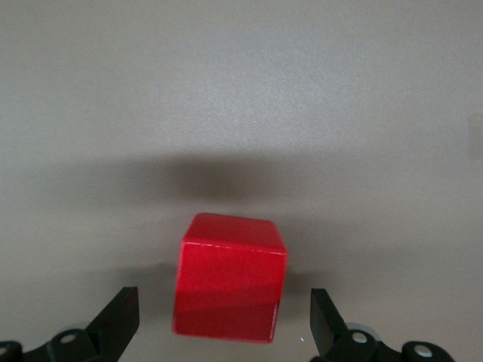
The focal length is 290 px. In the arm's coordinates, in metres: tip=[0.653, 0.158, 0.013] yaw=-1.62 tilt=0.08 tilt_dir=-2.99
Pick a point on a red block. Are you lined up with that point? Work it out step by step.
Red block: at (230, 279)
Spot straight below the gripper: (225, 294)
Gap right in the picture: about 0.004 m
Gap up in the picture: about 0.022 m
Picture right, in the arm's axes = (cos(yaw), sin(yaw)) = (cos(-1.62), sin(-1.62)) = (-0.049, -0.999)
Picture up, in the arm's axes = (-sin(yaw), cos(yaw)) = (0.999, -0.049)
Move = gap right * picture right + gap up * picture up = 0.004 * (-0.049, -0.999) + 0.022 * (0.999, -0.049) = (0.022, -0.005) m
New position = tip + move = (0.653, 0.158) + (0.022, -0.005) = (0.675, 0.153) m
Distance to move = sqrt(0.022^2 + (-0.005)^2) = 0.023 m
Lined up (within 0.02 m)? 0.023 >= 0.02, so no
